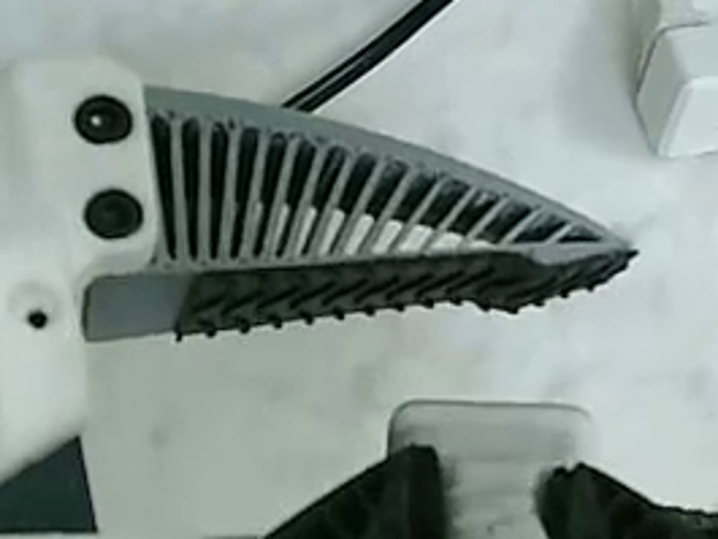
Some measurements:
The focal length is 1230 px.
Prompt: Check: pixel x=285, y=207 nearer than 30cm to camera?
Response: yes

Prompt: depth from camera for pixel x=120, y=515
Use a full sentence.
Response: Relative to the camera, pixel x=120, y=515 sits at a depth of 26.6cm.

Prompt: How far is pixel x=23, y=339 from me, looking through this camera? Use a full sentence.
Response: Pixel x=23, y=339 lies at roughly 12.6cm from the camera.

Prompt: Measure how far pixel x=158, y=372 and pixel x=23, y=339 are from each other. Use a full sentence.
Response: The estimated distance from pixel x=23, y=339 to pixel x=158, y=372 is 15.5cm.

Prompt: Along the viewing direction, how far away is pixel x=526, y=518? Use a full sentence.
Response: From where the picture was taken, pixel x=526, y=518 is about 12.0cm away.

